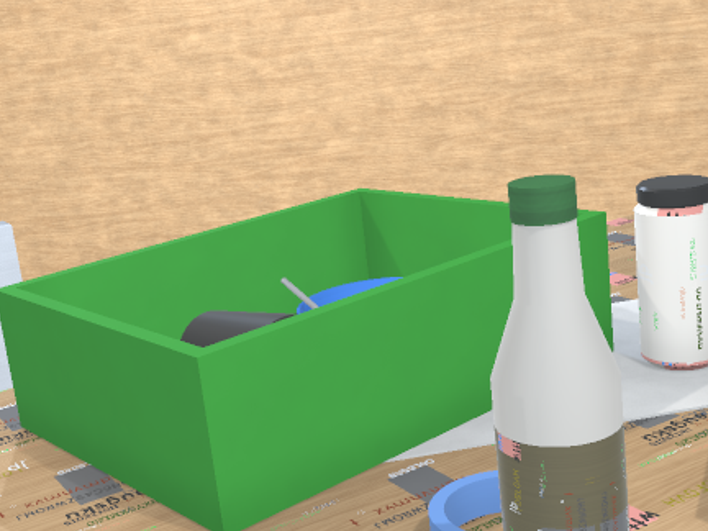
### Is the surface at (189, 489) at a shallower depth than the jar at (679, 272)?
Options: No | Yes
Yes

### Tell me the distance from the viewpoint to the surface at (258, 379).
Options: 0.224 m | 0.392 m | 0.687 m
0.687 m

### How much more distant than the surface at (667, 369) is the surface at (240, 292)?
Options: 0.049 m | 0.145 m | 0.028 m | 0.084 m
0.145 m

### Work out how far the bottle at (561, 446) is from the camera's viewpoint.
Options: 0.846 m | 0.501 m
0.501 m

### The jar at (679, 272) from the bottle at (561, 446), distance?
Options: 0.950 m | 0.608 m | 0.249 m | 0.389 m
0.389 m

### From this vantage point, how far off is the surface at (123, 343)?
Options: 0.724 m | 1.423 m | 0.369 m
0.724 m

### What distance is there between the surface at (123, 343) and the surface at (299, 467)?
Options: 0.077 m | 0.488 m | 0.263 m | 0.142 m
0.142 m

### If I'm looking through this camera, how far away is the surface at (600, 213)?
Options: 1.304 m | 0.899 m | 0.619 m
0.899 m

